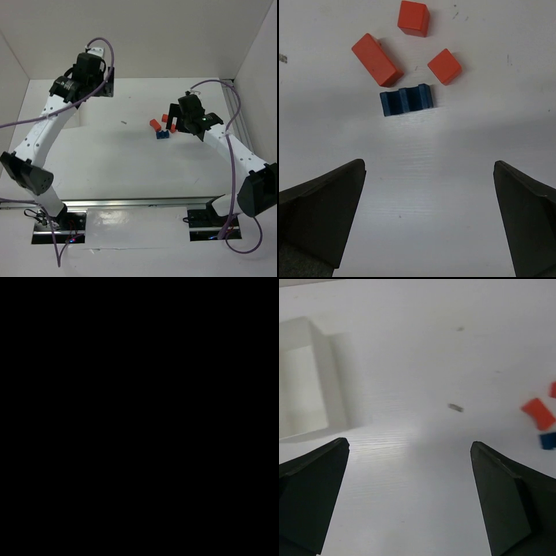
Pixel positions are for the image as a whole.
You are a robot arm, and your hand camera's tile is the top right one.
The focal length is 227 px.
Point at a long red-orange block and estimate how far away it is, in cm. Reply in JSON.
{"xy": [376, 59], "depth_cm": 27.2}
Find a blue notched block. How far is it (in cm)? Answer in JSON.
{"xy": [406, 100], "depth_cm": 27.3}
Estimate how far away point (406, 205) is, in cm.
32.4
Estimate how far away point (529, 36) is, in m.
0.269
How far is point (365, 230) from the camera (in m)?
0.339
